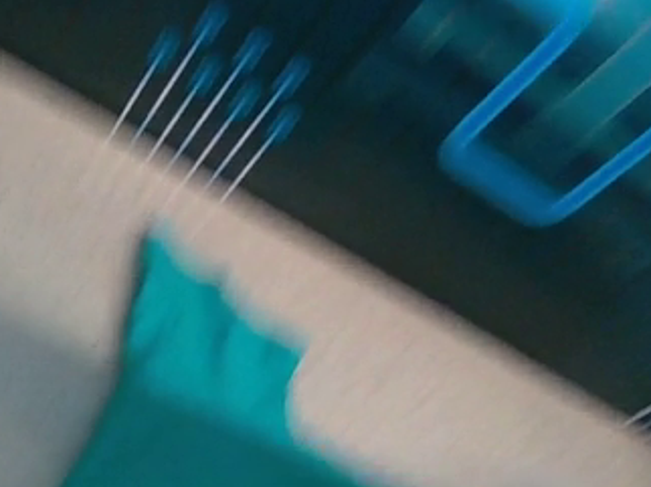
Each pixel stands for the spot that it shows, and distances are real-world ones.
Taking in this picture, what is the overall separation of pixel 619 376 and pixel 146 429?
518 mm

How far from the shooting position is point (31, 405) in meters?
0.455

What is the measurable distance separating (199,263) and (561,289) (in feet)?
1.111

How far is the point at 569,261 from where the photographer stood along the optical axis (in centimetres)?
71.4

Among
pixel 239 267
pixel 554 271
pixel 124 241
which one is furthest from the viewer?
pixel 554 271

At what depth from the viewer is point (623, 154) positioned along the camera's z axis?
63.9 centimetres

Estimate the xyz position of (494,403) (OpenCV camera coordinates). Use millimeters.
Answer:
(156, 149, 739)

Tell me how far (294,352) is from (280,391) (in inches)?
1.61

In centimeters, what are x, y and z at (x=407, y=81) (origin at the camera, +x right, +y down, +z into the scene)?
(6.1, -12.1, 60.7)

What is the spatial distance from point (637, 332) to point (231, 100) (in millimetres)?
442

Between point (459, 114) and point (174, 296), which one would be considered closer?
point (174, 296)

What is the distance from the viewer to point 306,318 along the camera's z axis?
2.134 ft

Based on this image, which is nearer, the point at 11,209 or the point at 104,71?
the point at 11,209

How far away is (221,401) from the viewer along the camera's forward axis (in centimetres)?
54.2

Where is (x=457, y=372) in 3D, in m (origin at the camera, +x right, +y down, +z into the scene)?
(0.121, 0.120, 0.734)

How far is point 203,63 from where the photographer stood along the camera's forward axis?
60.5 centimetres

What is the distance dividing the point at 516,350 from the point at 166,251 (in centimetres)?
38.4

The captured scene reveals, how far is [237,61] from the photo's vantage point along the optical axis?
1.977 feet

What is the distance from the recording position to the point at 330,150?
0.651 m

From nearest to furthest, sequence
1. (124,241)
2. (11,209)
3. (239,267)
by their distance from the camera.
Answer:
(11,209)
(124,241)
(239,267)

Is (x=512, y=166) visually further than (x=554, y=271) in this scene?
No

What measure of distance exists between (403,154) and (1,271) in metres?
0.326

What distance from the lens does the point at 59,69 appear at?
61.5 cm
